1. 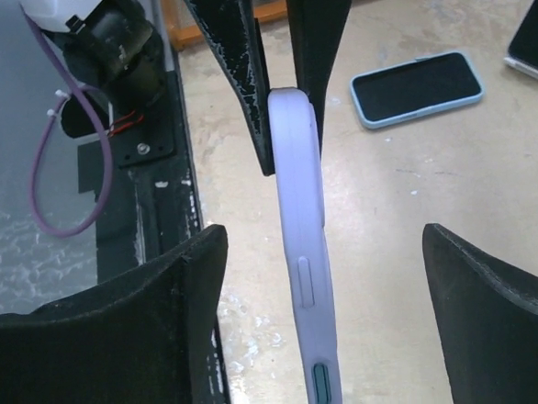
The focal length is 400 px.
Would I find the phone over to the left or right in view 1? right
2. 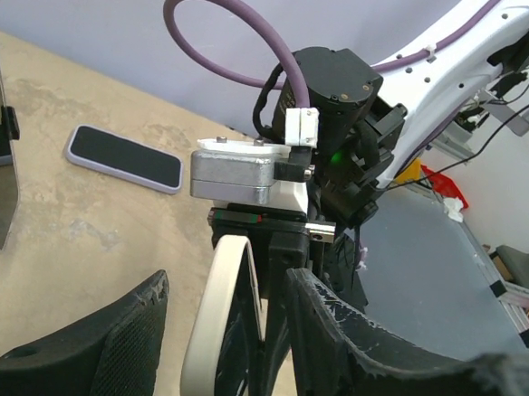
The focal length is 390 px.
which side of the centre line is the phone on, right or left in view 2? left
